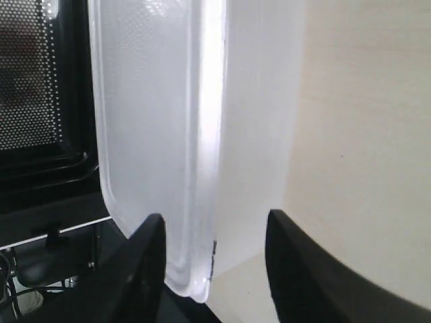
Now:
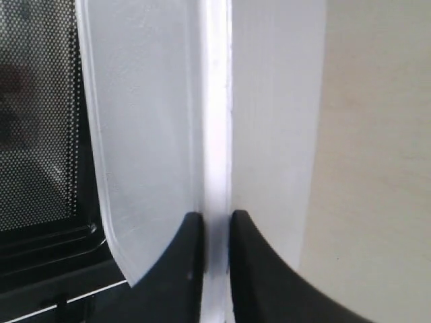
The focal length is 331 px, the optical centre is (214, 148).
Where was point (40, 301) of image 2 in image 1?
[30, 229]
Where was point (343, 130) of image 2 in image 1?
out of view
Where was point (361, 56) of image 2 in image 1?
out of view
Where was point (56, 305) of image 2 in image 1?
[46, 235]
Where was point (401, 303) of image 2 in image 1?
[416, 196]
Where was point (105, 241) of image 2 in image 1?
[96, 169]
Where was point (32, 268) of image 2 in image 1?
[18, 194]
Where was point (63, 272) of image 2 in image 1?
[52, 199]
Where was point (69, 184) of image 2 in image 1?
[52, 106]
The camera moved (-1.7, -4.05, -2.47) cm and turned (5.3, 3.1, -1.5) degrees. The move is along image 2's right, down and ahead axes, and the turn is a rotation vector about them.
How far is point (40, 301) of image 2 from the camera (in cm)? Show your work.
Match in image 1: (30, 229)
Lens distortion: small
With the camera's turn undone = (30, 229) rotated by (-5.3, -3.1, 1.5) degrees = (-2, 260)
Disparity in x = -2 - 40 = -42 px
Pixels from centre = -2 - 214 = -216 px
Depth = (focal length · move right - pixels from centre · move ahead) / disparity = (331 · (-1.7) - (-216) · (-2.47)) / (-42) = (-562.7 - 533.52) / (-42) = -1096.22 / (-42) = 26.1 cm
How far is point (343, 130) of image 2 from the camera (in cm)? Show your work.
Match in image 1: out of view, so can't triangulate
Estimated depth ≈ 17.5 cm
